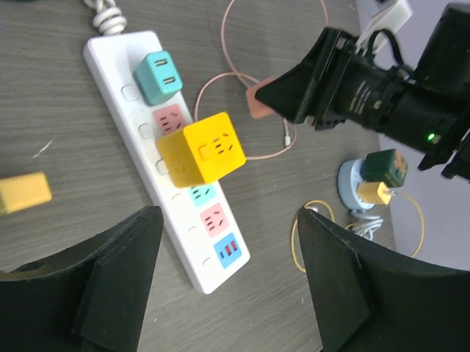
Q1. Before I do anything, I need to know how wide the yellow block adapter @ (203, 152) is. Report lengths in metres. No need to be exact.
A1. 0.08 metres, roughly.

Q2. Measure the width of the blue plug @ (157, 77) from the image. Report lengths in metres. No need to be exact.
A2. 0.04 metres or so.

